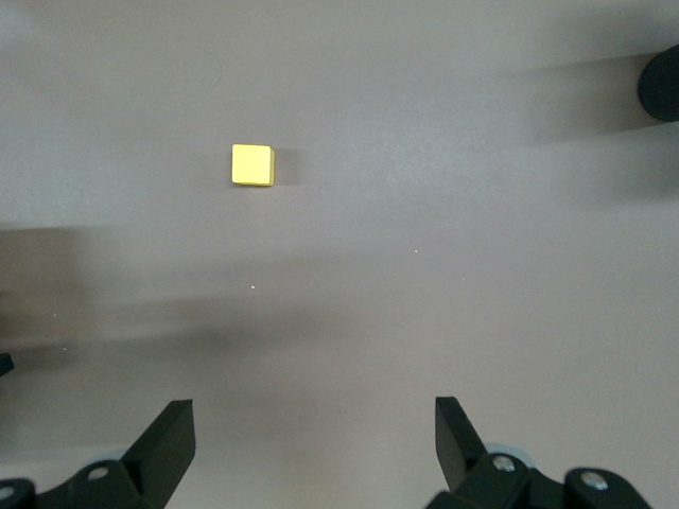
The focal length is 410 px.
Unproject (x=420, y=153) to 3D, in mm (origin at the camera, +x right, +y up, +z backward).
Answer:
(111, 146, -581)

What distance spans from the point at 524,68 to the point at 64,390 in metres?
0.840

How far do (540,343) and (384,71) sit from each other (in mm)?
456

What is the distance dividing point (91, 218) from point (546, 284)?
0.679m

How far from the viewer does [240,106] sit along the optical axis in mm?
579

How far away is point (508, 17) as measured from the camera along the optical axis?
1.819ft

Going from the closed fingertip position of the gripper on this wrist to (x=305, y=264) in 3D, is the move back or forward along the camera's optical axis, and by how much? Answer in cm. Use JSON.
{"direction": "forward", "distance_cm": 44.2}

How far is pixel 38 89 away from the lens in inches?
22.94

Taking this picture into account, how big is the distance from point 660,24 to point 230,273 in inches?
27.00

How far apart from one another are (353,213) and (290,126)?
0.153 m

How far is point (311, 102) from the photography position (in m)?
0.576

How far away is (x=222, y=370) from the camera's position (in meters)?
0.630

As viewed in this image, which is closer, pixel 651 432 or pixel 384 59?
pixel 384 59

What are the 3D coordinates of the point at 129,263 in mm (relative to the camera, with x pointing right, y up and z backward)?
(-318, -11, -612)

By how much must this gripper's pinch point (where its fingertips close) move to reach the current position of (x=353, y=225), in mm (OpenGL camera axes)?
(28, 104, -433)

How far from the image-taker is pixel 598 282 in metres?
0.597

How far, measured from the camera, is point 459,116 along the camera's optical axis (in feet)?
1.878

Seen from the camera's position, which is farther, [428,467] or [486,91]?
[428,467]

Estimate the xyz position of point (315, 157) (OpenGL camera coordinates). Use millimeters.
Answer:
(-38, 141, -585)

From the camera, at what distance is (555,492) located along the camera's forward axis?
0.100m

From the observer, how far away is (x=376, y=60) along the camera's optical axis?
0.566 metres

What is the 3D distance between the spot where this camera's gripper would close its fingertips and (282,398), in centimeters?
50.2

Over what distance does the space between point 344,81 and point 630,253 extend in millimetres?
481

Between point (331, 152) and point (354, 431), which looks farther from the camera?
point (354, 431)

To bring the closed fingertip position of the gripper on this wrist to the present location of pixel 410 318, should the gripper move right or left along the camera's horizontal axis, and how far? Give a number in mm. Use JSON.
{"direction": "right", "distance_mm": 112}
